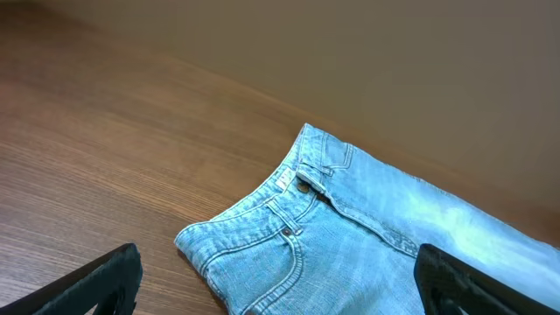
In three-dimensional space, how far apart are the spot at pixel (199,45) and the spot at pixel (253,278)? A rough figure will do. Don't use digits.
Forty-eight centimetres
i need the depth for the spot at pixel (58,19)
A rough figure will do. Don't use digits.
Fifty-three centimetres
How far away does the spot at pixel (114,44) sit from the point where this was shot? A rough figure will do. Don't use digits.
Fifty-three centimetres
Tell me how far into the scene the spot at pixel (253,278) sits, measured from the camera. A rough figure will do. Don't use digits.
Twenty-five centimetres
Can you measure the spot at pixel (114,44) to the spot at pixel (75,140)? A rough figure will do. Don't use digits.
Thirty-one centimetres
Compute the norm of the vector from the spot at pixel (548,226) to the spot at pixel (346,292). A rough figure will do. Don't use digits.
Sixty centimetres
